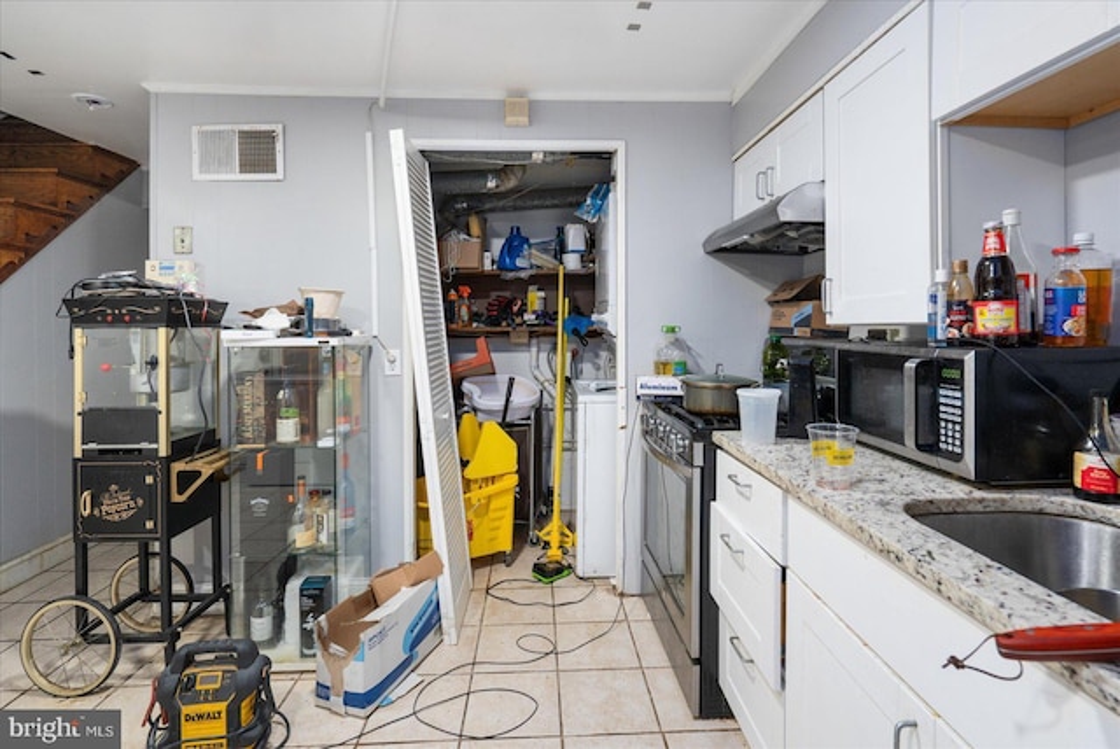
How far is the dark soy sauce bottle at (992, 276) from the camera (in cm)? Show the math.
Edge pixels: (997, 222), (994, 344)
True span ≈ 25.7 cm
Apparent span = √((997 - 994)² + (344 - 222)²) = 122 px
Focal length ≈ 590 px
Depth = focal length × true span / apparent span = 590 × 25.7 / 122 = 124.3 cm
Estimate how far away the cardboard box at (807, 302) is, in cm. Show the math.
Edge pixels: (768, 328), (847, 328)
True span ≈ 33.8 cm
Apparent span = 847 - 768 = 79 px
Depth = focal length × true span / apparent span = 590 × 33.8 / 79 = 252.4 cm
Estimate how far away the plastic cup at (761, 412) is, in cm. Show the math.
Edge pixels: (758, 386), (758, 445)
True span ≈ 17.6 cm
Apparent span = 445 - 386 = 59 px
Depth = focal length × true span / apparent span = 590 × 17.6 / 59 = 176.0 cm
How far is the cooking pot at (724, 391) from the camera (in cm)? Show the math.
Edge pixels: (682, 384), (758, 384)
True span ≈ 28.0 cm
Apparent span = 758 - 682 = 76 px
Depth = focal length × true span / apparent span = 590 × 28.0 / 76 = 217.4 cm
